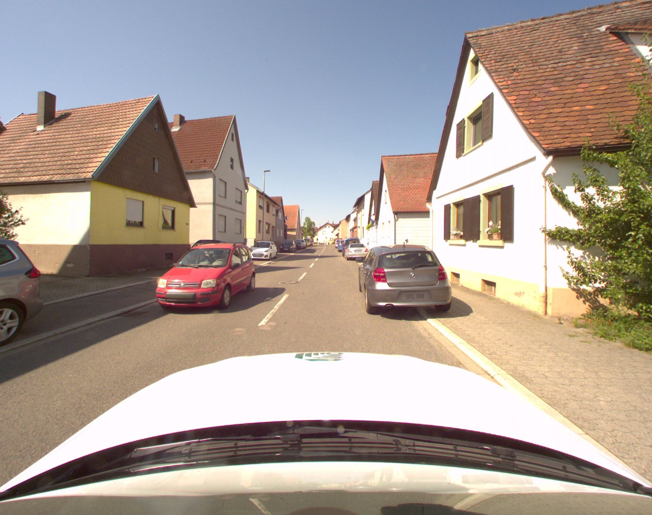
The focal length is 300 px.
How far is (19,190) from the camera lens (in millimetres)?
11230

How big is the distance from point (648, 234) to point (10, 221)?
1282cm

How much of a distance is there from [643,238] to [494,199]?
3.84m

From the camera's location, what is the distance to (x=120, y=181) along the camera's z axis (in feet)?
38.7

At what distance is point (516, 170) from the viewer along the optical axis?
6.92 m

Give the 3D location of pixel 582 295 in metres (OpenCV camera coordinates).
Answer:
(4.74, 0.68, 5.74)

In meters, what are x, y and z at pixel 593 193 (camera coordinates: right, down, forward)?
(4.42, -1.06, 5.03)

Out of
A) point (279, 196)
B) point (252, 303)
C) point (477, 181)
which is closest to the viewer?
point (252, 303)

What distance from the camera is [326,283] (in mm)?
10743

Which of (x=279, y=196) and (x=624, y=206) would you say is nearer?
(x=624, y=206)

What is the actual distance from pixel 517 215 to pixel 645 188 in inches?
91.1

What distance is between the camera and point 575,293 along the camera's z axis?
19.0 ft

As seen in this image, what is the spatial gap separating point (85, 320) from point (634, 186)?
33.6 feet

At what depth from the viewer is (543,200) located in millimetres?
5961

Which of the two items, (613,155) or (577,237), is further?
(577,237)

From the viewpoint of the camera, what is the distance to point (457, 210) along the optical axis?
1050cm

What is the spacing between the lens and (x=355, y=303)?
7.35 metres

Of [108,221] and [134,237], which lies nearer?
[108,221]

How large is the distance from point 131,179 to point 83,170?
2.08m

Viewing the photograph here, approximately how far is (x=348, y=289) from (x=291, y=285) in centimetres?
212

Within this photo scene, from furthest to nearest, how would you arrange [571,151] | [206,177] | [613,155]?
1. [206,177]
2. [571,151]
3. [613,155]

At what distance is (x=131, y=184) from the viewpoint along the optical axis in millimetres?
12509

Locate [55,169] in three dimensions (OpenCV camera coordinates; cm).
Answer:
(-1060, -339, 1095)
